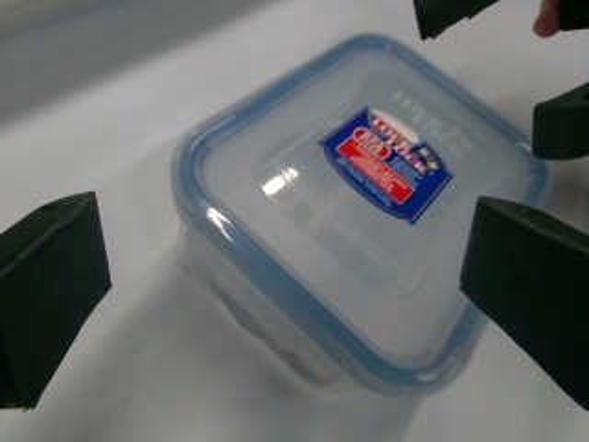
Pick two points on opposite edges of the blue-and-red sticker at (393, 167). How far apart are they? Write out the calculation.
True span ~ 3.5 cm
Opposite edges: (343, 123), (430, 201)
Apparent span = sqrt((430 - 343)**2 + (201 - 123)**2) = 117 px
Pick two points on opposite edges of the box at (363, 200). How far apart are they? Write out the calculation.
True span ~ 11.8 cm
Opposite edges: (259, 336), (453, 85)
Apparent span = sqrt((453 - 259)**2 + (336 - 85)**2) = 317 px
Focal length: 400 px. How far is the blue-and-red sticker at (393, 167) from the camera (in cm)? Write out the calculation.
Depth = focal length * true span / apparent span = 400 * 3.5 / 117 = 12.0 cm
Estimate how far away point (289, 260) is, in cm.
9.6
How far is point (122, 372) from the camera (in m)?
0.12
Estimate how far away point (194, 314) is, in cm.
13.5
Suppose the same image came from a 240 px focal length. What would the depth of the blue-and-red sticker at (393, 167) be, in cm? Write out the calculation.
Depth = focal length * true span / apparent span = 240 * 3.5 / 117 = 7.2 cm
